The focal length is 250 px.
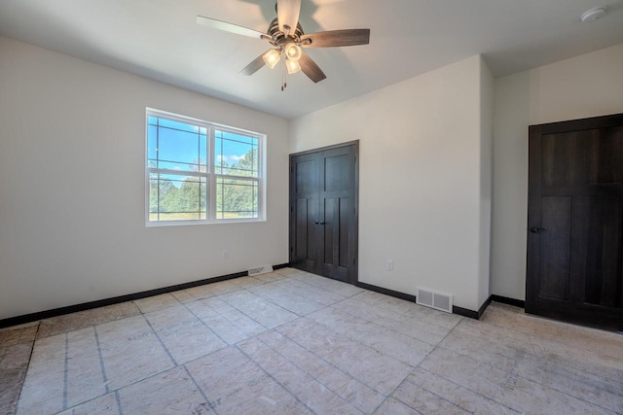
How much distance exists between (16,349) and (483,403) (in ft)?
11.4

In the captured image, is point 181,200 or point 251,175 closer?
point 181,200

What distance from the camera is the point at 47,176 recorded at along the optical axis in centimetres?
262

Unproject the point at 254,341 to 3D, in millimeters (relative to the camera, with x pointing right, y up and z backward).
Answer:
(-497, -1173, -2221)

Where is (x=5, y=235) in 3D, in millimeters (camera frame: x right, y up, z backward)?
(-2926, -270, -2432)

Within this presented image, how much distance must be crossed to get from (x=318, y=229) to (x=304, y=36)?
2.91 m

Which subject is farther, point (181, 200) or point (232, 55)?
point (181, 200)

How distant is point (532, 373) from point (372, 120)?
3.06 meters

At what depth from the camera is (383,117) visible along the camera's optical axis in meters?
3.44

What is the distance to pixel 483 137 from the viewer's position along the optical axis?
108 inches

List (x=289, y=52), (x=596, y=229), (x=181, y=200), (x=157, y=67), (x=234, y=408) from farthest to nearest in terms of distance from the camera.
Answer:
(x=181, y=200), (x=157, y=67), (x=596, y=229), (x=289, y=52), (x=234, y=408)

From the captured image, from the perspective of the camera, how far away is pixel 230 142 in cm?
414

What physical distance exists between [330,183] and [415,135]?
1468 mm

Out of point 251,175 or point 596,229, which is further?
point 251,175

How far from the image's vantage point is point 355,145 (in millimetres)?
3719

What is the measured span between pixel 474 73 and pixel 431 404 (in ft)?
9.84

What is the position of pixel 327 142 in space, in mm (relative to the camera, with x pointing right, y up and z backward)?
(262, 1062, -4145)

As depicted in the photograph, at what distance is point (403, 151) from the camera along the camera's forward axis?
324 cm

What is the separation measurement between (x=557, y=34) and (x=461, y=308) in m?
2.77

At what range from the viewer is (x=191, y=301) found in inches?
122

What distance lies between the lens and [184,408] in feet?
4.89

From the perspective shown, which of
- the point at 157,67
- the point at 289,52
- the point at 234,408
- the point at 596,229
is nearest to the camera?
the point at 234,408

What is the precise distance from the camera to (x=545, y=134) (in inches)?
107
